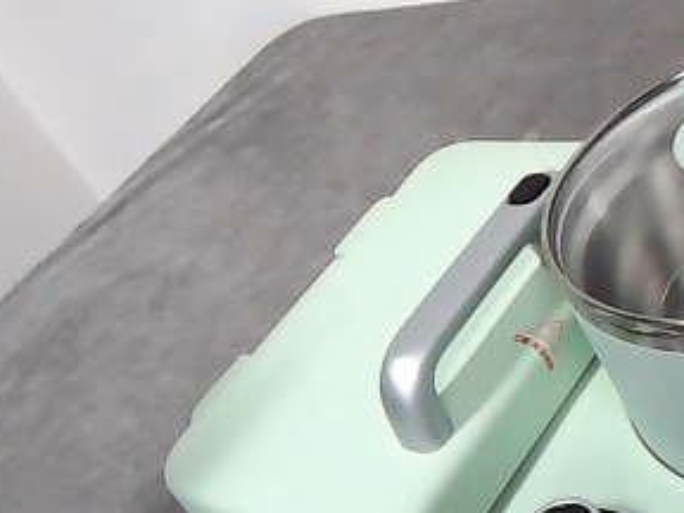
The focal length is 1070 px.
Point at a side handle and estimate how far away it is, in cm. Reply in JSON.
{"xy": [412, 404], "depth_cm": 41.7}
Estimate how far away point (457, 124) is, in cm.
79.7
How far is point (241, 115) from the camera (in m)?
0.979
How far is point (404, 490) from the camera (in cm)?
42.0
